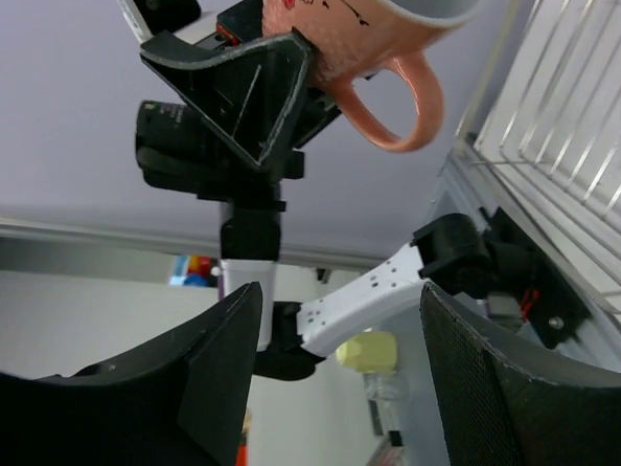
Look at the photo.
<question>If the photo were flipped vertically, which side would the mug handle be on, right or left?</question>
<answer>Right.</answer>
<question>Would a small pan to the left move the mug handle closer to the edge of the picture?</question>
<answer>Yes.</answer>
